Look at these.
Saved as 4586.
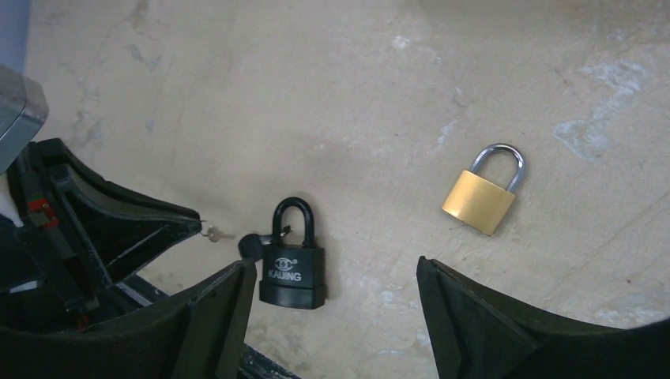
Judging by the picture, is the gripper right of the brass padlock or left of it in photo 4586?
left
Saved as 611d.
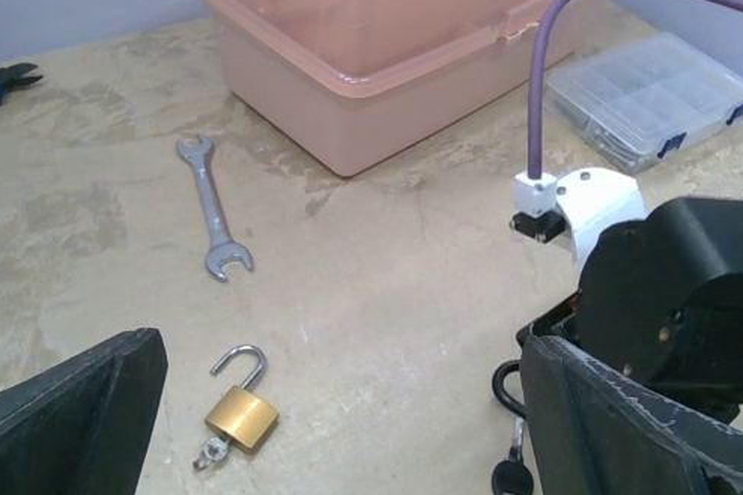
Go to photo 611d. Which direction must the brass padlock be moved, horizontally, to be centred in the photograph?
right
